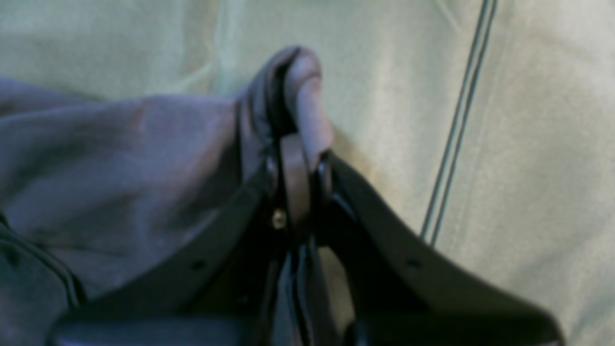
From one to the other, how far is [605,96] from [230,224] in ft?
0.655

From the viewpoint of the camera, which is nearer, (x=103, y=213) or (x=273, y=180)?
(x=273, y=180)

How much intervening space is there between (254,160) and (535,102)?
0.487 ft

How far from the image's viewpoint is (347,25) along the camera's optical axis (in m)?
0.135

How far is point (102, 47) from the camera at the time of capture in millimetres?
133

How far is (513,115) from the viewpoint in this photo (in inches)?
5.38

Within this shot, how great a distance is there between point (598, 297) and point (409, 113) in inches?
5.59

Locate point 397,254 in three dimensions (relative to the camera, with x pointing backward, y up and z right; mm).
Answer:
(-61, -19, 21)

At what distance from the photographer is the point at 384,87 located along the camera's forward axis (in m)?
0.135

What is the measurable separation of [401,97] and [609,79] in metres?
0.114

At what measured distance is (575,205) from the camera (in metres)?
0.138

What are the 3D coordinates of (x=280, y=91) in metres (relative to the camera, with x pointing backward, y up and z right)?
(-0.115, 0.036, -0.012)

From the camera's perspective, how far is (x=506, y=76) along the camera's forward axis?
0.137 meters

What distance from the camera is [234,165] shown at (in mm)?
124

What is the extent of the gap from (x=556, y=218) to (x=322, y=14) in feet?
0.535

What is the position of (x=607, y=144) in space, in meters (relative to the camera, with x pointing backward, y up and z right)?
(-0.138, 0.015, 0.160)

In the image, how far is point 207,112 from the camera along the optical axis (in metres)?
0.119

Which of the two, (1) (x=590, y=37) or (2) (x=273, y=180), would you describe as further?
(1) (x=590, y=37)

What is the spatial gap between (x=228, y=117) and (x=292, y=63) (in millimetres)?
37

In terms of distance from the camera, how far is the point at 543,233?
0.137 meters

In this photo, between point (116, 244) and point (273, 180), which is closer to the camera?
point (273, 180)
